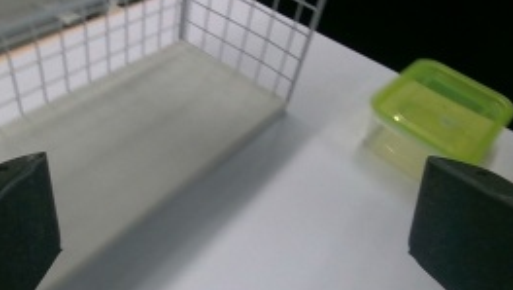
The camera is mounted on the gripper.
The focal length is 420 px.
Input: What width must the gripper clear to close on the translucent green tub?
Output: Around 11.1 centimeters
